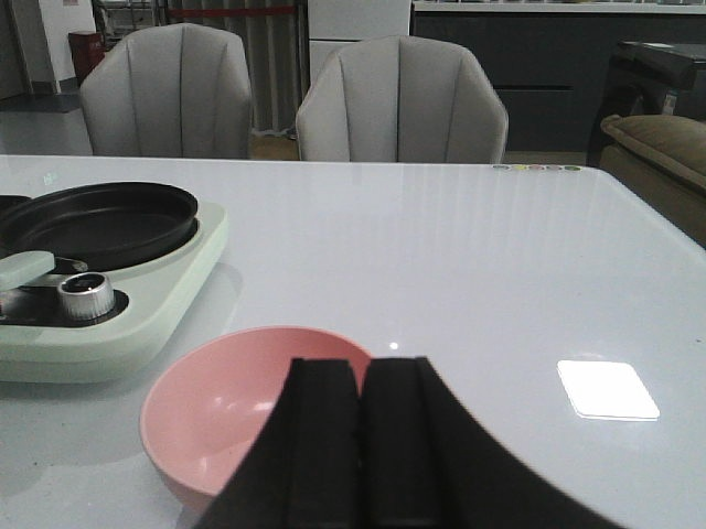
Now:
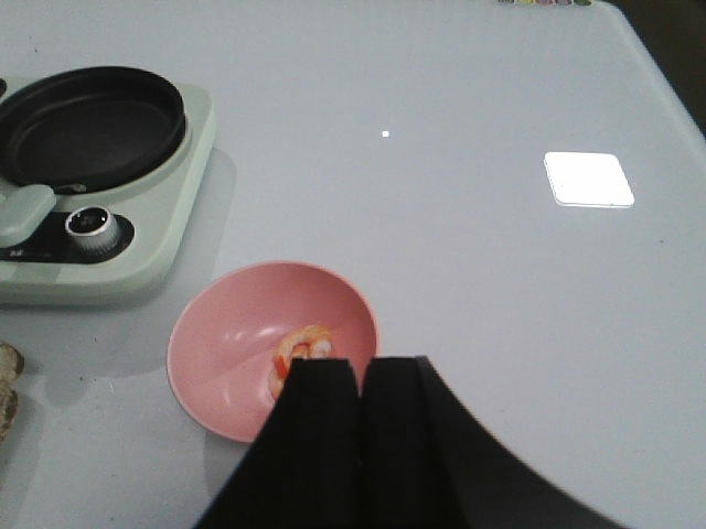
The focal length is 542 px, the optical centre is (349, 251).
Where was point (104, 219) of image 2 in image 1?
[99, 282]
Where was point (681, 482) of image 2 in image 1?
out of view
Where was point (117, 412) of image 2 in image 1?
[70, 501]
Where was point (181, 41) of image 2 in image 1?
[204, 193]
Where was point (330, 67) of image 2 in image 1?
[341, 209]
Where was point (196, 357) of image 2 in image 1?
[176, 425]
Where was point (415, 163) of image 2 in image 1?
[426, 276]
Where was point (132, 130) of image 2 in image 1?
[145, 232]
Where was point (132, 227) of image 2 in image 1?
[128, 299]
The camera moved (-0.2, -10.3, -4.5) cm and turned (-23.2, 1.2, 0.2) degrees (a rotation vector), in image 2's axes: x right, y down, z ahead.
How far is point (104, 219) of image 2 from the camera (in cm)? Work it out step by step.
Same point in image 1: (99, 282)
Lens distortion: small
With the camera's turn undone = (99, 282) rotated by (23.2, -1.2, -0.2) degrees = (69, 55)
Parallax in y = 55 - 219 = -164 px
Pixels from centre = 55 - 251 = -196 px
Depth = (focal length · move down - pixels from centre · move ahead) / parallax = (542 · (-10.3) - (-196) · (-4.5)) / (-164) = (-5582.6 - 882) / (-164) = -6464.6 / (-164) = 39.4 cm
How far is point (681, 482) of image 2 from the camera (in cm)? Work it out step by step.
Same point in image 1: out of view, so can't triangulate
Depth ≈ 35.0 cm
